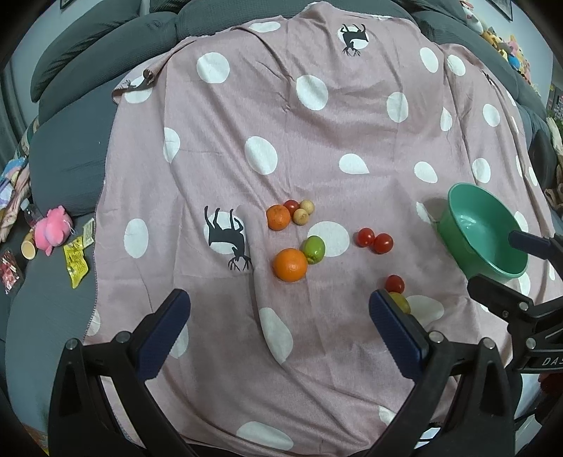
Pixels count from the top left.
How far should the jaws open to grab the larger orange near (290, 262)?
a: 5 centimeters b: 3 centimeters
a: 5 centimeters
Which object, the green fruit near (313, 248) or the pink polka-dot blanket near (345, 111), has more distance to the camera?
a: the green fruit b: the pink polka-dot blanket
b: the pink polka-dot blanket
